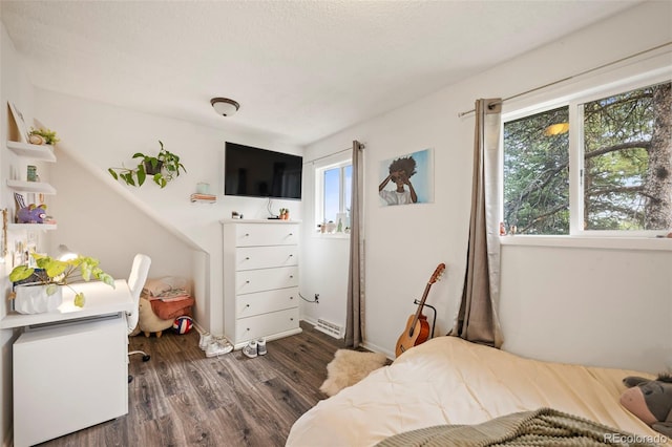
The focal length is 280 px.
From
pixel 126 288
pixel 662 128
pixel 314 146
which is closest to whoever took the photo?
pixel 662 128

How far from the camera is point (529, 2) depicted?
4.63 ft

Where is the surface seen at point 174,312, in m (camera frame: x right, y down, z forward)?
(-1.85, 1.02, 3.20)

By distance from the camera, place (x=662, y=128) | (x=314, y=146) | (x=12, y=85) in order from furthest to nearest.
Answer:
(x=314, y=146) > (x=12, y=85) > (x=662, y=128)

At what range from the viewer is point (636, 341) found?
4.71 ft

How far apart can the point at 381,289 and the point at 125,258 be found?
302 centimetres

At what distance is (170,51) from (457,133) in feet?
6.84

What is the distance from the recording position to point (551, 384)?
4.65 ft

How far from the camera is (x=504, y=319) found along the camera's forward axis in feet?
6.24

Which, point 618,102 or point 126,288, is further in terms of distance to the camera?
point 126,288

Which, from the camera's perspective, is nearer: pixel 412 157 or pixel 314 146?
pixel 412 157

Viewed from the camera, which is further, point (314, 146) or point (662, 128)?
point (314, 146)

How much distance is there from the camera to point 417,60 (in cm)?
190

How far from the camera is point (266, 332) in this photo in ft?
10.1

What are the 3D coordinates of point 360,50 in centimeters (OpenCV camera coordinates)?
(16, -111, 179)

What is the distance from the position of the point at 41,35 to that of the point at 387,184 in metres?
2.60

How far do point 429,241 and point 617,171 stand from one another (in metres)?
1.20

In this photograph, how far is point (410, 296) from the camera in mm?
2502

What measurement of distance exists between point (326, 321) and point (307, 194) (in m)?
1.67

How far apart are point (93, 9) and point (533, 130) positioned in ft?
8.93

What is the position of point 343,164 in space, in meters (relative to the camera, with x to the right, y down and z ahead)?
(0.10, -0.72, 3.38)

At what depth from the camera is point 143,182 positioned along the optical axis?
8.80 feet

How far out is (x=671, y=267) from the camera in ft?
4.42
